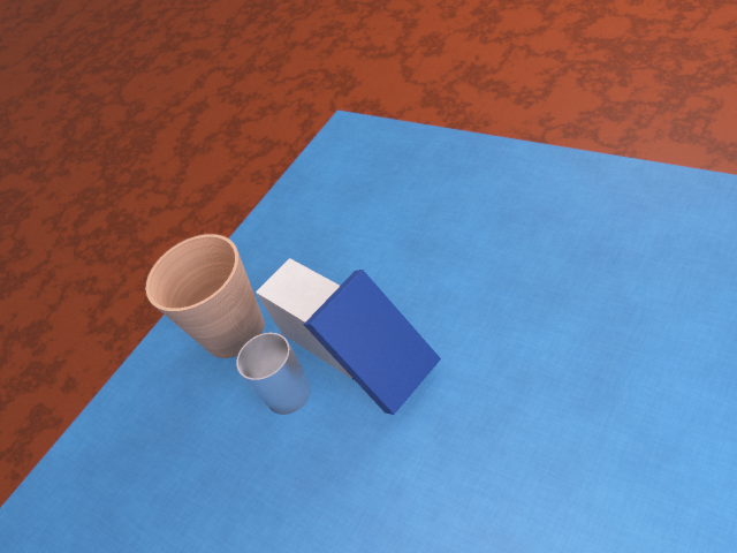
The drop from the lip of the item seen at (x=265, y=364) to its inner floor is 2.0 inches.
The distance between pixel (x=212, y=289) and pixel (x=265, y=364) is 4.4 inches.
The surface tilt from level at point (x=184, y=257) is 81°.
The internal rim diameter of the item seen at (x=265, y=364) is 1.7 inches.
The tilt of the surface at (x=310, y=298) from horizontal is 0°.
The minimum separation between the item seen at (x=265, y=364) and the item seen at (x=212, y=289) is 1.5 inches.
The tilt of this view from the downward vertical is 44°.
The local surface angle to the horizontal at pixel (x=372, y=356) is 54°.
